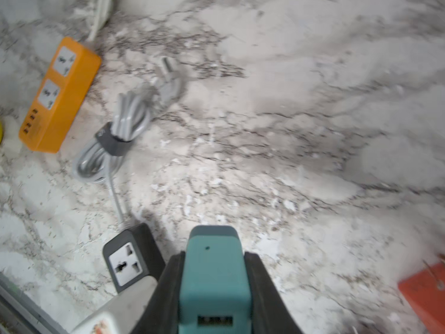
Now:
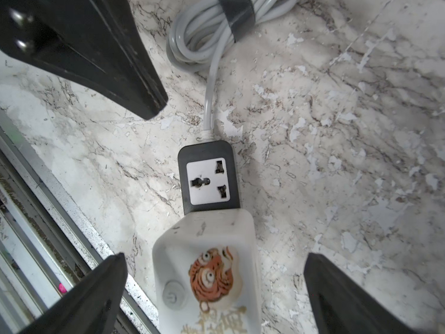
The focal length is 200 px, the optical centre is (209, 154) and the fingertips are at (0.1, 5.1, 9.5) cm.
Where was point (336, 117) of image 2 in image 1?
[209, 185]
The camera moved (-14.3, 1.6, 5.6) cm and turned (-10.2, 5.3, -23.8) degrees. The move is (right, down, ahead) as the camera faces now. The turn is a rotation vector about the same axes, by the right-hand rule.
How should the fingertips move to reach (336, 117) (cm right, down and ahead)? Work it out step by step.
Same point in image 1: (209, 185)
Lens distortion: small
Corrected for the turn = (209, 185) rotated by (10.2, -5.3, 23.8) degrees = (186, 144)
Disparity in x = 186 - 336 = -150 px
Pixels from centre = 186 - 209 = -23 px
Depth = (focal length × move right - pixels from centre × move ahead) / disparity = (200 × (-14.3) - (-23) × 5.6) / (-150) = (-2860 - (-128.8)) / (-150) = -2731.2 / (-150) = 18.2 cm
Right of the camera ≈ 11.5 cm
Down from the camera ≈ -3.1 cm
From the fingertips = (right, down, depth) - fingertips = (11.5, -3.1, 18.2) - (0.1, 5.1, 9.5) = (11.4, -8.2, 8.7) cm
Is that point where the fingertips would close? no
